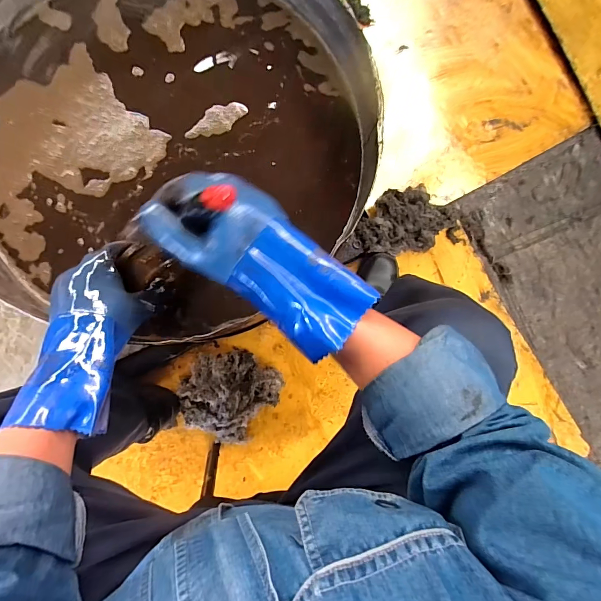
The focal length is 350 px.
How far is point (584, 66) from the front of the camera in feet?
2.666

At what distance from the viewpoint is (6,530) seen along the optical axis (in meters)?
0.239

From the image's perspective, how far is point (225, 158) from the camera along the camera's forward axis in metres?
0.492

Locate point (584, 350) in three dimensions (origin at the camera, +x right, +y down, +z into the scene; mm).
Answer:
(615, 109, 753)

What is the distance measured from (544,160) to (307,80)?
0.635 meters

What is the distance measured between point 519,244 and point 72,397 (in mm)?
883

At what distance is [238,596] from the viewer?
0.659 ft

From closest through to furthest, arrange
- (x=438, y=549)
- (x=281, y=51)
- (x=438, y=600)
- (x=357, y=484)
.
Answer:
(x=438, y=600) → (x=438, y=549) → (x=357, y=484) → (x=281, y=51)

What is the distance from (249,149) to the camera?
496mm

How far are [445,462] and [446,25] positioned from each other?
983 mm

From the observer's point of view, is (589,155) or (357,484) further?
(589,155)

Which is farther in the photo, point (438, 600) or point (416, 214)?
point (416, 214)

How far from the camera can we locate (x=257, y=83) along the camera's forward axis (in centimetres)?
50.0

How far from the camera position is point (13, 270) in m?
0.457

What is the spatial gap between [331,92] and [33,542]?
59.2 cm

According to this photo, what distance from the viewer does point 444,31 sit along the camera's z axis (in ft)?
2.718

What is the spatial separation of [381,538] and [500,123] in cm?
92.4

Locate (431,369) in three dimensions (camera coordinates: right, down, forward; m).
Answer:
(0.106, 0.056, 0.282)

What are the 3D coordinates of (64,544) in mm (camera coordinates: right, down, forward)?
(-184, 189, 270)

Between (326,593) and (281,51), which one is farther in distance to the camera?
(281,51)

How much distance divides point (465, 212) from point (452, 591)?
0.780m

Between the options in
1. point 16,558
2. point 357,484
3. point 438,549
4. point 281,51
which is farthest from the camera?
point 281,51

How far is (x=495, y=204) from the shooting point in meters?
0.808
